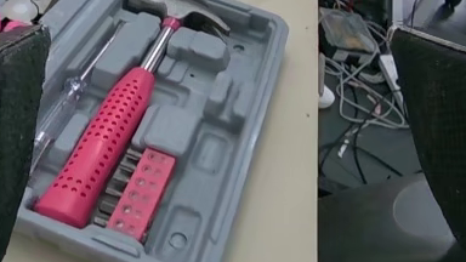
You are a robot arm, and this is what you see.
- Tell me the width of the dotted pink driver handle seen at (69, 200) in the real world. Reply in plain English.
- The breadth of the dotted pink driver handle seen at (69, 200) is about 2.1 centimetres.
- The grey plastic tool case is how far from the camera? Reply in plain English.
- The camera is separated from the grey plastic tool case by 26.4 centimetres.
